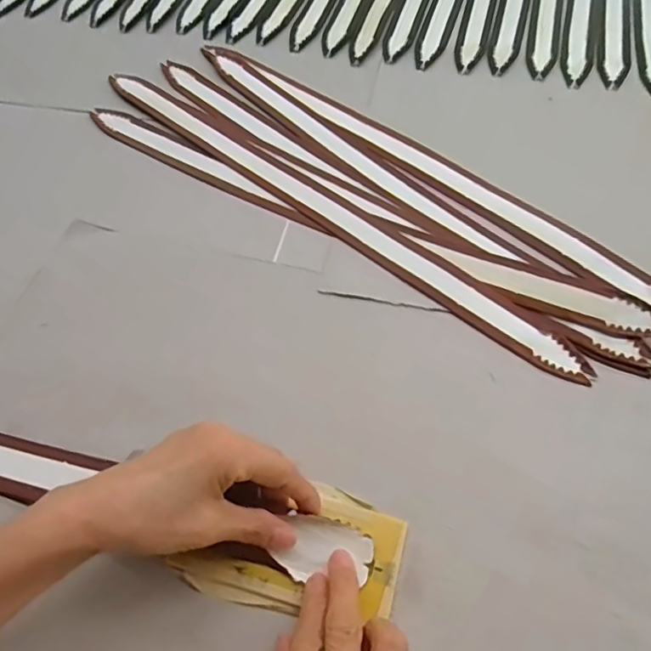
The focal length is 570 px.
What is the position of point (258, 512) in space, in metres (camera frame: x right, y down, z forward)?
(-0.039, 0.109, 0.333)

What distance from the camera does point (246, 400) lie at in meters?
0.43

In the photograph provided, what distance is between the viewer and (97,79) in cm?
68.4

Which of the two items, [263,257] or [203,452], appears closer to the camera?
[203,452]

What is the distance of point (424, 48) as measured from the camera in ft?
2.15

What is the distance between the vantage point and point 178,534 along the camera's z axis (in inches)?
11.91

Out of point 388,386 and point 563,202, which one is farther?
point 563,202

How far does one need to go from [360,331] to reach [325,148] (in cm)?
22.2

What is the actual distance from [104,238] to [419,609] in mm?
390

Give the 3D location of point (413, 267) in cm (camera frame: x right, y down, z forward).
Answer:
(7.4, -4.9, 47.7)

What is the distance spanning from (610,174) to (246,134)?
359 mm

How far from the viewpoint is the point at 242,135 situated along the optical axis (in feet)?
1.93

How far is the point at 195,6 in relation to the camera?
0.72 metres

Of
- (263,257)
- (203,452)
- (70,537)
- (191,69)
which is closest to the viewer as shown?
(70,537)

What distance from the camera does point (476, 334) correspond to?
44.3 cm

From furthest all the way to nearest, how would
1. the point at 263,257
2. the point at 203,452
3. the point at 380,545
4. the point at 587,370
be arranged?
the point at 263,257, the point at 587,370, the point at 380,545, the point at 203,452

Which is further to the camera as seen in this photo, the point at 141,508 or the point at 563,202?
the point at 563,202

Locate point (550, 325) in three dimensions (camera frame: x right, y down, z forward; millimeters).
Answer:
(172, 0, 437)

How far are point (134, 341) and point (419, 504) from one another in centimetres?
25.8

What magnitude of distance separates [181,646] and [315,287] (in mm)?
273

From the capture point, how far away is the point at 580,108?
1.944 ft

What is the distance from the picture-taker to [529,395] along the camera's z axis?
1.341 ft

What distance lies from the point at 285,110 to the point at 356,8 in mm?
219
